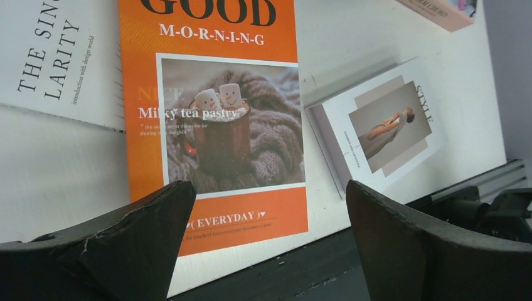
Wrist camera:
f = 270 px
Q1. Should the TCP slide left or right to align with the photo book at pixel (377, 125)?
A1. The side of the gripper that the photo book at pixel (377, 125) is on is the right.

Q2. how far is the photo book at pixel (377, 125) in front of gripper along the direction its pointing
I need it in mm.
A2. In the gripper's forward direction, the gap from the tips to the photo book at pixel (377, 125) measures 207 millimeters.

